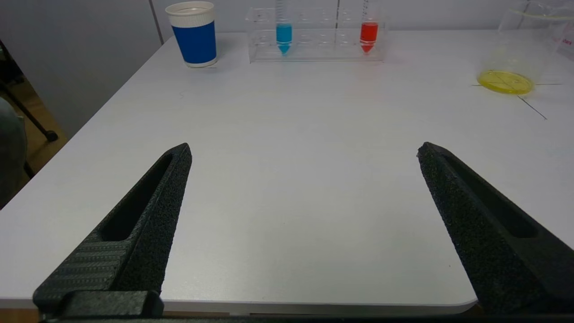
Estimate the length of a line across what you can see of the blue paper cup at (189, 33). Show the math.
Actual span ≈ 6.4 cm
Edge pixels: (175, 35), (214, 32)
Apparent span = √((214 − 175)² + (35 − 32)²) = 39 px
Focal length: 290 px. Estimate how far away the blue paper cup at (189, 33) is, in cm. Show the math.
Depth = focal length × actual span ÷ apparent span = 290 × 6.4 ÷ 39 = 47.6 cm
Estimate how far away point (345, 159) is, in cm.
31.8
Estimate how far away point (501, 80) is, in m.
0.424
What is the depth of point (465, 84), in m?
0.443
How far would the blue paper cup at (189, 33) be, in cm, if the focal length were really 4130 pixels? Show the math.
Depth = focal length × actual span ÷ apparent span = 4130 × 6.4 ÷ 39 = 677.7 cm
